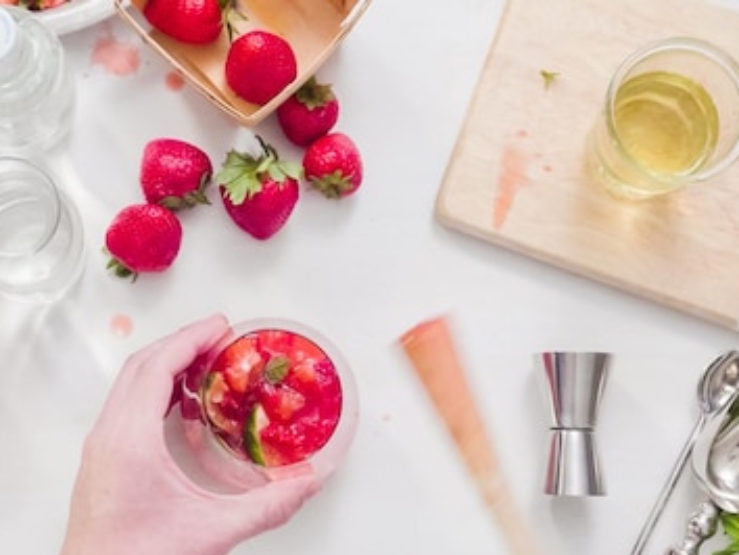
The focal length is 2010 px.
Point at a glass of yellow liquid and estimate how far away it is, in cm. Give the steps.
Pixel: (671, 119)
Edge pixels: (598, 180), (737, 63)
Span in pixels = √((737 − 598)² + (180 − 63)²) = 182 px
Real span ≈ 9.7 cm
Distance from the camera = focal length × real span ÷ span in pixels = 2010 × 9.7 ÷ 182 = 107.1 cm
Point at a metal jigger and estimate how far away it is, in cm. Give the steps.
Pixel: (573, 422)
Edge pixels: (573, 353), (573, 495)
Span in pixels = 495 − 353 = 142 px
Real span ≈ 7.5 cm
Distance from the camera = focal length × real span ÷ span in pixels = 2010 × 7.5 ÷ 142 = 106.2 cm
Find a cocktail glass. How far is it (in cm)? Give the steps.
Pixel: (264, 407)
Edge pixels: (170, 451), (349, 368)
Span in pixels = √((349 − 170)² + (451 − 368)²) = 197 px
Real span ≈ 10.0 cm
Distance from the camera = focal length × real span ÷ span in pixels = 2010 × 10.0 ÷ 197 = 102.0 cm
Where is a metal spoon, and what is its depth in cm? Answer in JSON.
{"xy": [725, 480], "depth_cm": 106.3}
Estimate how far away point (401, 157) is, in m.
1.096
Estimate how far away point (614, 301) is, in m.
1.088
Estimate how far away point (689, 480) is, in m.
1.079
